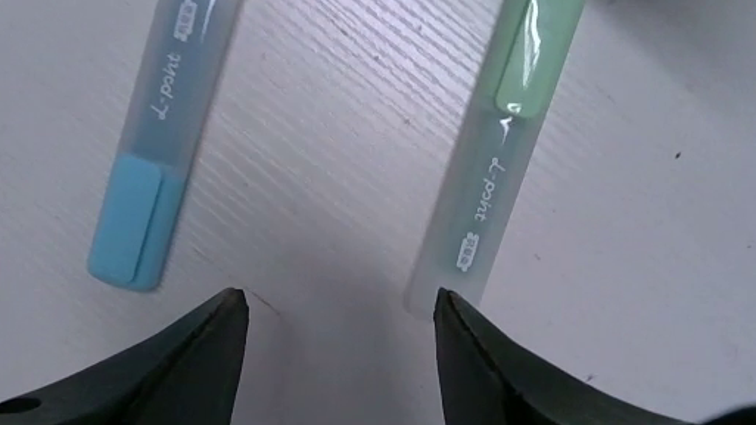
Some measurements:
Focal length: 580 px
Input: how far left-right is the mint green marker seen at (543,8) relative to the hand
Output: Right: 0.06 m
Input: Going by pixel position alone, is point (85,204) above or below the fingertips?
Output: Above
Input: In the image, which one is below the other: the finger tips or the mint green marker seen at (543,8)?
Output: The finger tips
